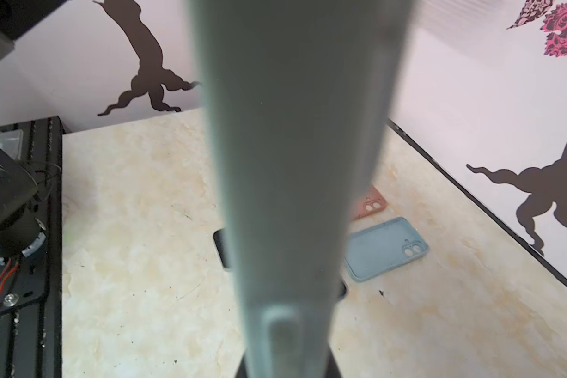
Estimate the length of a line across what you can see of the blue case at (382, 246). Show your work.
Real size ≈ 7.2 cm
Endpoints: (374, 226), (392, 268)
Size in pixels = sqrt((392 - 374)^2 + (268 - 226)^2) = 46 px
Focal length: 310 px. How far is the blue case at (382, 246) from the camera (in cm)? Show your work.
Depth = focal length * real size / size in pixels = 310 * 7.2 / 46 = 48.5 cm
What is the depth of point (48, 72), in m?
0.63
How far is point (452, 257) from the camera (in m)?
0.52
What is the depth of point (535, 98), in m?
0.54
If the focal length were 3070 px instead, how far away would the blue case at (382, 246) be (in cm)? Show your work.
Depth = focal length * real size / size in pixels = 3070 * 7.2 / 46 = 480.5 cm
